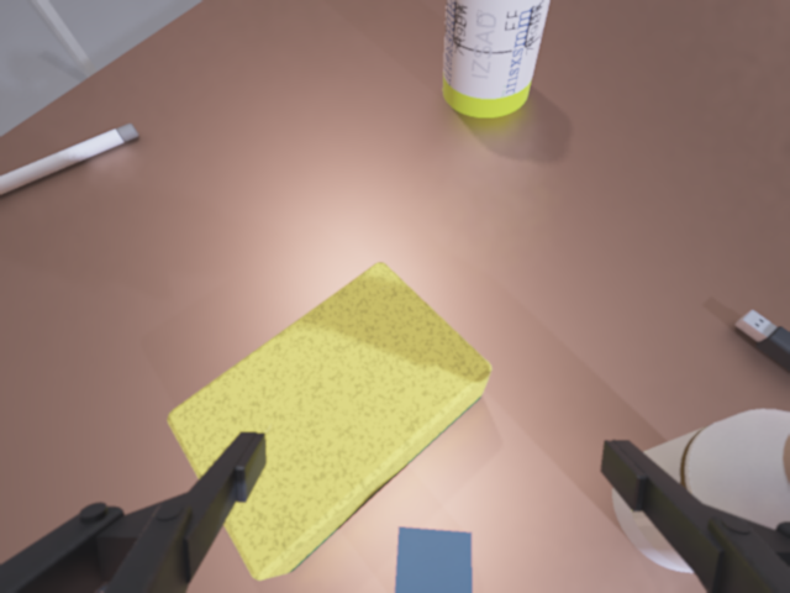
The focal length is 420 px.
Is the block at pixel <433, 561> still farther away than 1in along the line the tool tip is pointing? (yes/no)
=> No.
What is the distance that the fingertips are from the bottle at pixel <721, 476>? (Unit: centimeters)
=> 7.6cm.
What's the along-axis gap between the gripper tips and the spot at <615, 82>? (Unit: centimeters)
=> 21.8cm.
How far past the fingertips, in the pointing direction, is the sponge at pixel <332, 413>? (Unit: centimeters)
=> 3.8cm.
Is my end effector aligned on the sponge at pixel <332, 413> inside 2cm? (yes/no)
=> No.
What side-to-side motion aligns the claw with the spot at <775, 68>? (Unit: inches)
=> Right 10.3in.
